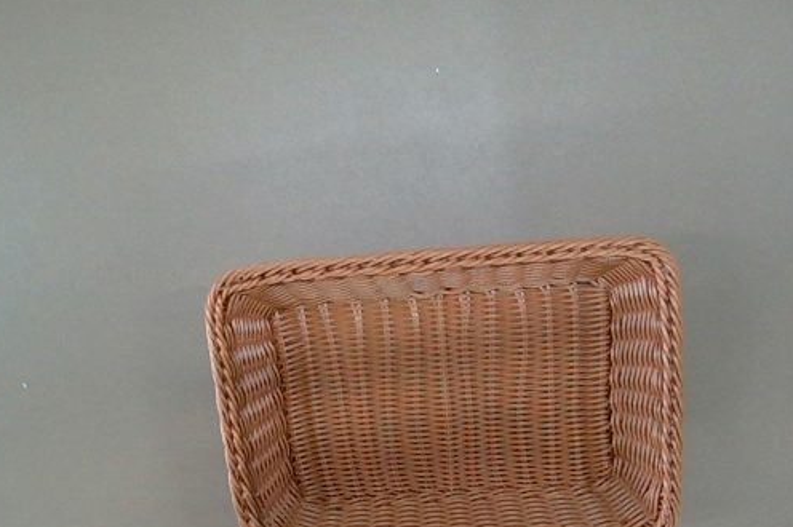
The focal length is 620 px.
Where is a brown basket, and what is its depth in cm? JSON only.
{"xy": [458, 403], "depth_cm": 50.9}
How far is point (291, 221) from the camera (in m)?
0.489
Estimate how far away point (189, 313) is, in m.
0.506
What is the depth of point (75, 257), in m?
0.501
